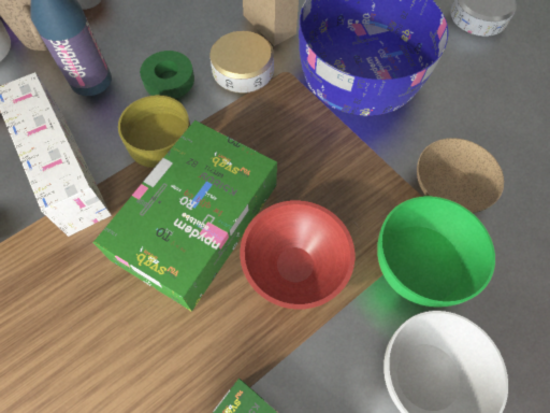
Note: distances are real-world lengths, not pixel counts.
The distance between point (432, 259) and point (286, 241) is 6.4 inches.
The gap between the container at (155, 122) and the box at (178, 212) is 0.4 inches.
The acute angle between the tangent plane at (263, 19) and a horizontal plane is 90°.
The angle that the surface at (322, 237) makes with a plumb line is 43°.
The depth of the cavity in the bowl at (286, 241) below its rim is 1.6 inches.
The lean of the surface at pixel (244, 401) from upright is 90°.
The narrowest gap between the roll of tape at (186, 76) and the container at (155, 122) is 0.9 inches.
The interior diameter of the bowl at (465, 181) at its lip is 3.8 inches.
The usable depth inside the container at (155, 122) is 1.2 inches.
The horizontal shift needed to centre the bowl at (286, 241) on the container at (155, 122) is 9.3 inches.
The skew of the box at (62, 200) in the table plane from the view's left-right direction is 59°.
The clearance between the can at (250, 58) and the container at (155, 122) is 2.8 inches.
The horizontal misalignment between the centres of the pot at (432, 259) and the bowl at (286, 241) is 5.5 inches.
